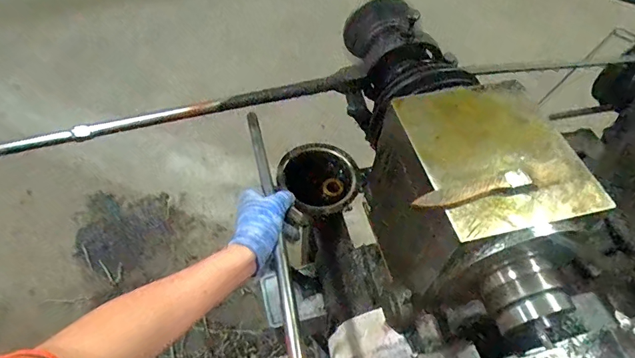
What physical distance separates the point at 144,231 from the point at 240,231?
110.1cm

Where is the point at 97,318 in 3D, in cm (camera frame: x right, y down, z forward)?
(-20.2, 12.7, 38.0)

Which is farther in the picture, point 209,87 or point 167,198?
point 167,198

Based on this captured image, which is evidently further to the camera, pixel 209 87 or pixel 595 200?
pixel 209 87

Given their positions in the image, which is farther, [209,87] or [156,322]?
[209,87]

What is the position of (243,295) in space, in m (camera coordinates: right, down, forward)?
(-0.241, 0.377, 1.346)

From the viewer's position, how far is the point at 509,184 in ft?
1.21

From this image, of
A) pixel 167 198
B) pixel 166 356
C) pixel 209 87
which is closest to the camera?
pixel 209 87

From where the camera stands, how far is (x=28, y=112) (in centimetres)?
44.5

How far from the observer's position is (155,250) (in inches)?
56.91

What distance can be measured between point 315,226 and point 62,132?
37.6cm

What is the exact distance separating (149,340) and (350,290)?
0.33m

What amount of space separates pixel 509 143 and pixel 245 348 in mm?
1036

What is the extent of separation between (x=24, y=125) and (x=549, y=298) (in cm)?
58.3

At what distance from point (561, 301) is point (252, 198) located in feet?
1.14

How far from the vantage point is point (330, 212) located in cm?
66.8

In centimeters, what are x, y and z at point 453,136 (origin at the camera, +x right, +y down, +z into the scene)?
(13.9, -4.3, 42.3)

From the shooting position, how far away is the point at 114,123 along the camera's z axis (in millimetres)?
518

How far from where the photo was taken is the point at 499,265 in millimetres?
390

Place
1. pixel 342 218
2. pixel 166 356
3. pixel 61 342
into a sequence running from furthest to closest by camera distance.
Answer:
pixel 166 356
pixel 342 218
pixel 61 342

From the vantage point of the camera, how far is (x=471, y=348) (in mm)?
448

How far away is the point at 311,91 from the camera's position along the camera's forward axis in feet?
1.86

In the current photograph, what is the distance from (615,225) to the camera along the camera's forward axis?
0.55m
